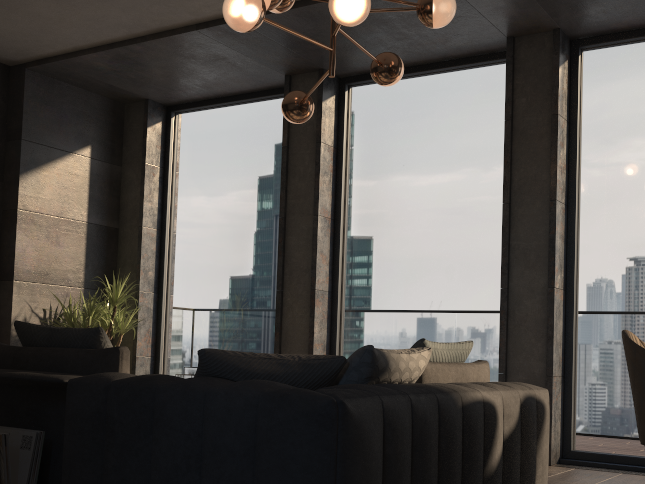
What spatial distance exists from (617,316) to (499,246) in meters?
0.99

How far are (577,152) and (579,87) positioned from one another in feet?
1.55

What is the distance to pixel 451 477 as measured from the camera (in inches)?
120

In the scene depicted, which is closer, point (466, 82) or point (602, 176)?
point (602, 176)

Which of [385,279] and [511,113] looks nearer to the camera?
[511,113]

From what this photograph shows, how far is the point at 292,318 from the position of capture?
23.6ft

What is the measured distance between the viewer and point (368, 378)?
3.06m

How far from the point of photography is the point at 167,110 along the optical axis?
849cm

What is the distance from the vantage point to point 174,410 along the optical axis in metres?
2.74

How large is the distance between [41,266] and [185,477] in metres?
5.25

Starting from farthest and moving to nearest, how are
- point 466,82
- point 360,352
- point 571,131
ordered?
point 466,82 → point 571,131 → point 360,352

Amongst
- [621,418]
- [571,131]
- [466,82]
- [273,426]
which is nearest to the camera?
[273,426]

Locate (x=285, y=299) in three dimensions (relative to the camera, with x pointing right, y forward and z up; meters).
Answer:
(-0.31, 7.24, -0.47)

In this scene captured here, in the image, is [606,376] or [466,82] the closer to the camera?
[606,376]

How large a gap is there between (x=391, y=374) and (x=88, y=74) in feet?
17.5

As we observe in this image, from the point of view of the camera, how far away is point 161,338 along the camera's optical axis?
8.20 meters

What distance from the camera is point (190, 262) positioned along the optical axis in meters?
8.17

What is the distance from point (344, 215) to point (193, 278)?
1.67 meters

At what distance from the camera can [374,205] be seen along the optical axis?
723cm

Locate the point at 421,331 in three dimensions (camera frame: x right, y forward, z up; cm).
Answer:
(77, 687, -70)

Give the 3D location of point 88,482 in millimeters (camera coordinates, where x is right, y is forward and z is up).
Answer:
(-788, 2896, -809)

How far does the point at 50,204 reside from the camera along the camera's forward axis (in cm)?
763

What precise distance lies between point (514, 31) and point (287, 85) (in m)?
1.97
